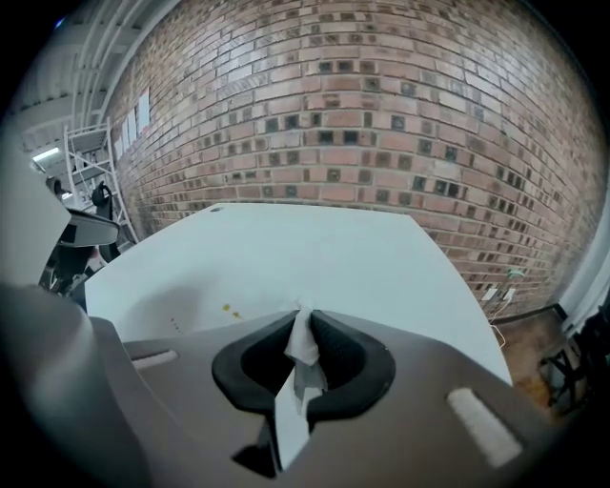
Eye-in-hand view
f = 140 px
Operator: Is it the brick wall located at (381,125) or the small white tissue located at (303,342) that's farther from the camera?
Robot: The brick wall
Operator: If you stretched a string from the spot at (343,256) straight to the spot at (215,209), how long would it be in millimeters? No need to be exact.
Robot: 538 millimetres
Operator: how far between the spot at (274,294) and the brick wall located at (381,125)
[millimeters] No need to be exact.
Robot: 513 millimetres
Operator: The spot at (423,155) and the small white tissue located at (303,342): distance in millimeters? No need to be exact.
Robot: 552 millimetres
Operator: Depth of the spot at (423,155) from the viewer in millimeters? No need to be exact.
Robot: 333 millimetres
